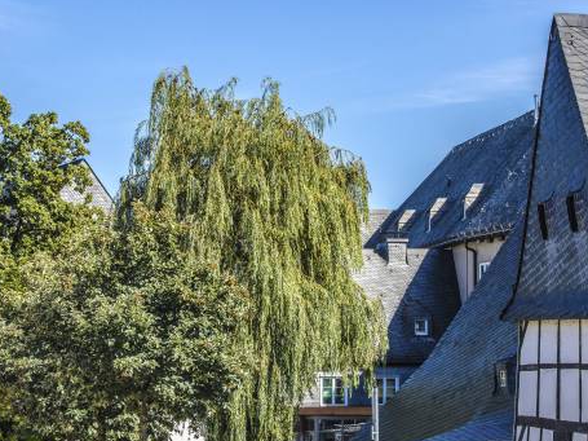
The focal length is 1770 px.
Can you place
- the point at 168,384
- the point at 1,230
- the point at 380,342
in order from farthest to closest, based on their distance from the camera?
the point at 1,230, the point at 380,342, the point at 168,384

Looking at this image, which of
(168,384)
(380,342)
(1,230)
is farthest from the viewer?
(1,230)

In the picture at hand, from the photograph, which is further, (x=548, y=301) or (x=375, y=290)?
(x=375, y=290)

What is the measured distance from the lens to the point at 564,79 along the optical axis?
3440 cm

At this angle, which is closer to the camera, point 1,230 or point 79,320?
point 79,320

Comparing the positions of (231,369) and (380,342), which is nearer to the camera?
(231,369)

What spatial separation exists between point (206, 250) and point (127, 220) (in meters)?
1.98

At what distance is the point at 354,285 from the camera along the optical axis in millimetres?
36429

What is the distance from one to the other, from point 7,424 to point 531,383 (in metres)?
18.1

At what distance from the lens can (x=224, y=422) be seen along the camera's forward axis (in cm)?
3467

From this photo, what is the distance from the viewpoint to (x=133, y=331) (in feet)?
101

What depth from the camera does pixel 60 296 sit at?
33085mm

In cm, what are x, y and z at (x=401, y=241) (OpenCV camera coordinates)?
(350, 67, 5826)

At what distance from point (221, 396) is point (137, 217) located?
3.83 metres

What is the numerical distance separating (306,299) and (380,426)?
9.37 m

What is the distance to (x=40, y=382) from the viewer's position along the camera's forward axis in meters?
36.1

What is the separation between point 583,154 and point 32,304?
1097 centimetres

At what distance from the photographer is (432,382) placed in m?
42.2

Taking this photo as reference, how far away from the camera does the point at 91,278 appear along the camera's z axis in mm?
32204

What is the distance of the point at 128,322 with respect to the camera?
30.7m

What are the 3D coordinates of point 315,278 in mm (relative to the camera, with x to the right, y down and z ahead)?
(438, 1167, 35723)

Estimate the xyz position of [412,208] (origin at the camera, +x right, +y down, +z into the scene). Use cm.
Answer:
(422, -42, 6341)

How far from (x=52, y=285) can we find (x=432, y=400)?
11058mm
